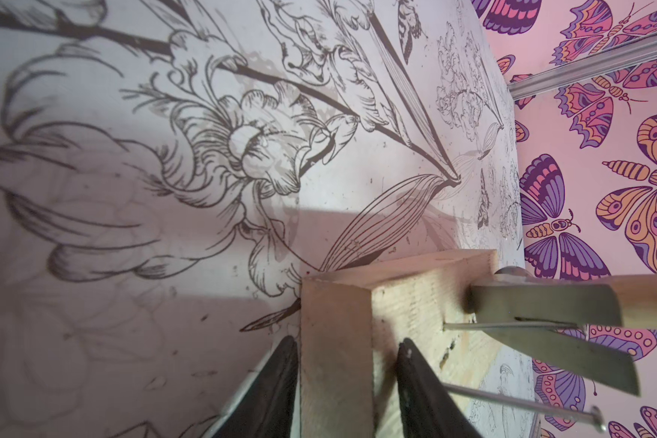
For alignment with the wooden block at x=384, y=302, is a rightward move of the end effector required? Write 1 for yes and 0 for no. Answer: 1
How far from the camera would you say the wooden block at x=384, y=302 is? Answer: 8.8cm
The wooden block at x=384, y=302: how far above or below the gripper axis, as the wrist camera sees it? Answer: up 2.1cm
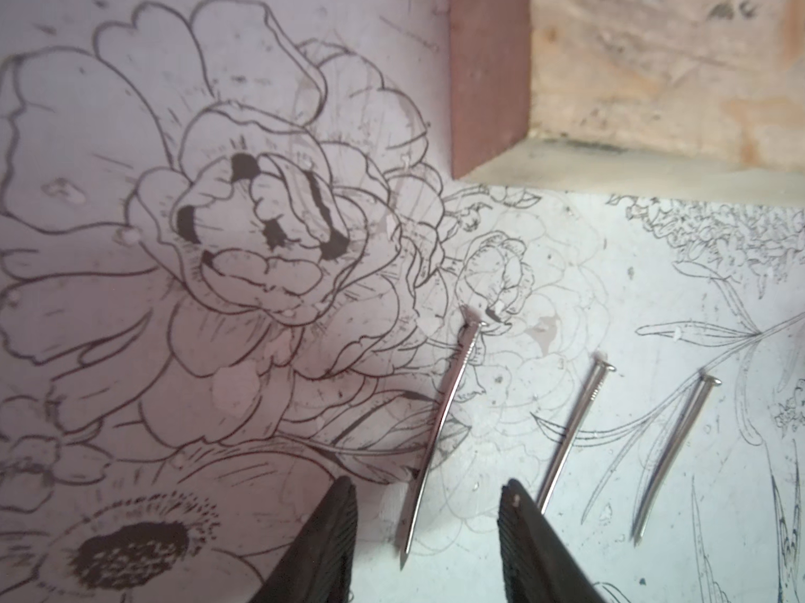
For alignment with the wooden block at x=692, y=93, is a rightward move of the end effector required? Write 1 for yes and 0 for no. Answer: 1
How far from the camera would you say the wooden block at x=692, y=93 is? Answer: 9.3cm
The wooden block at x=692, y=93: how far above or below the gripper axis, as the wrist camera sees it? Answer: up 9.0cm
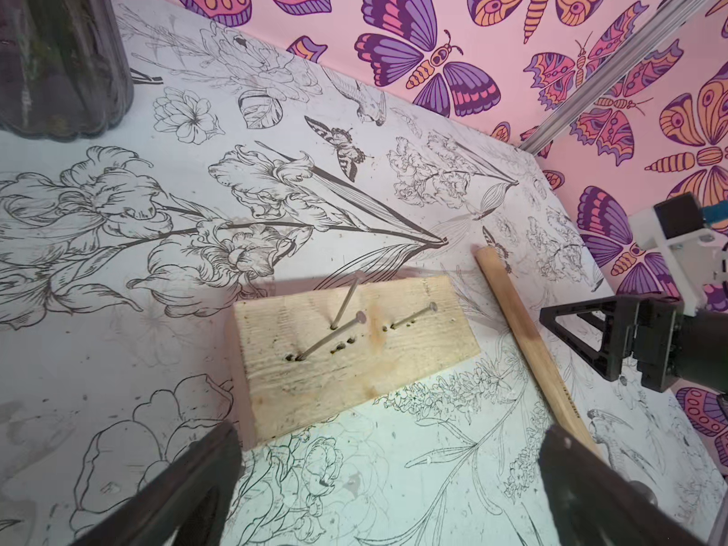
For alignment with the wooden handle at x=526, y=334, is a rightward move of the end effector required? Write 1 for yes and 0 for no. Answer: 1
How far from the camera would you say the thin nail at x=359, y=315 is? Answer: 23.3cm
